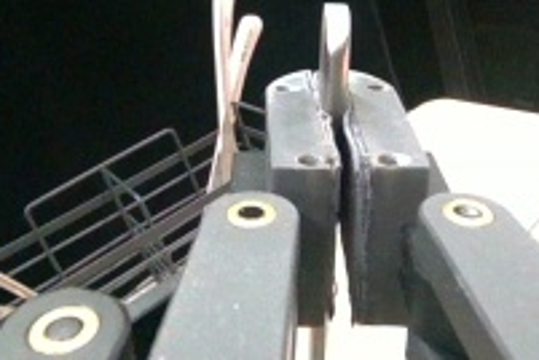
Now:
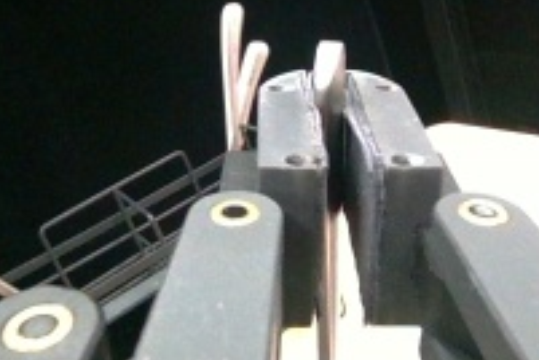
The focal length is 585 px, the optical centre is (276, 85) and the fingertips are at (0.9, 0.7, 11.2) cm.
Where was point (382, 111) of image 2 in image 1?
[372, 111]
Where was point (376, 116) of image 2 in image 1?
[366, 116]
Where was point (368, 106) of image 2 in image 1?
[359, 105]
